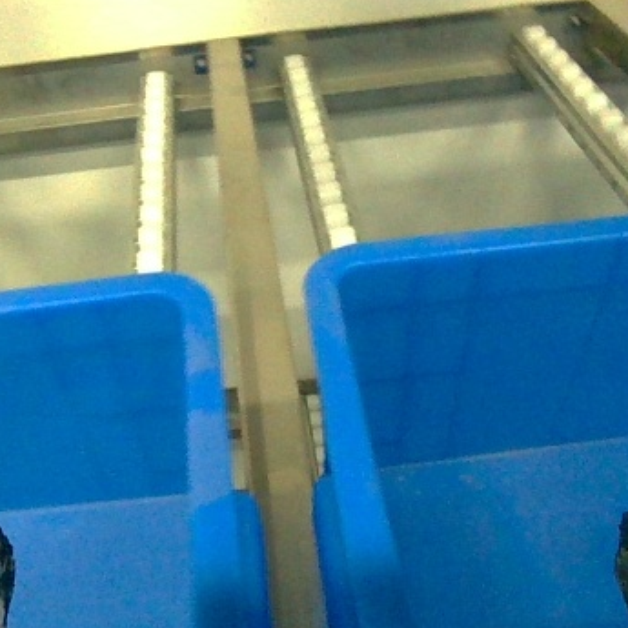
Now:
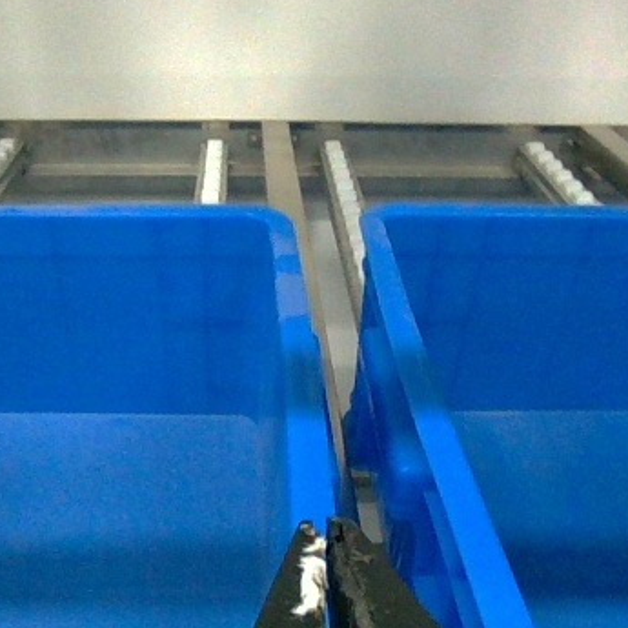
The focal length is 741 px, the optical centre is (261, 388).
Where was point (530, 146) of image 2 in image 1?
[528, 32]
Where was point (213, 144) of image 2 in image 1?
[154, 78]
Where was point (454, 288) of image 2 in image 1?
[439, 338]
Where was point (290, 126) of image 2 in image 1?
[242, 44]
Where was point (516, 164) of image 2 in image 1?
[512, 56]
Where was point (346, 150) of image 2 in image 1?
[310, 66]
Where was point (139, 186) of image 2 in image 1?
[76, 137]
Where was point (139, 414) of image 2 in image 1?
[73, 505]
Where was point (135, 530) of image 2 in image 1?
out of view
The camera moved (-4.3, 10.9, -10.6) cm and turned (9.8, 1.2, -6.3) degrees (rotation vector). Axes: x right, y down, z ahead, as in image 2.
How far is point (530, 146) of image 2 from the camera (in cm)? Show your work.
In image 1: (528, 32)
Lens distortion: small
Corrected for the turn = (528, 32) rotated by (-9.8, -1.2, 6.3) degrees = (523, 207)
Disparity in y = 207 - 146 = 61 px
Pixels from centre = 207 - 388 = -181 px
Depth = (focal length * move down - pixels from centre * move ahead) / disparity = (741 * 10.9 - (-181) * (-10.6)) / 61 = (8076.9 - 1918.6) / 61 = 6158.3 / 61 = 101.0 cm
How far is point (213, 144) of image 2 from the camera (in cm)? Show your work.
In image 1: (154, 78)
Lens distortion: small
Corrected for the turn = (154, 78) rotated by (-9.8, -1.2, 6.3) degrees = (171, 207)
Disparity in y = 207 - 144 = 63 px
Pixels from centre = 207 - 388 = -181 px
Depth = (focal length * move down - pixels from centre * move ahead) / disparity = (741 * 10.9 - (-181) * (-10.6)) / 63 = (8076.9 - 1918.6) / 63 = 6158.3 / 63 = 97.8 cm
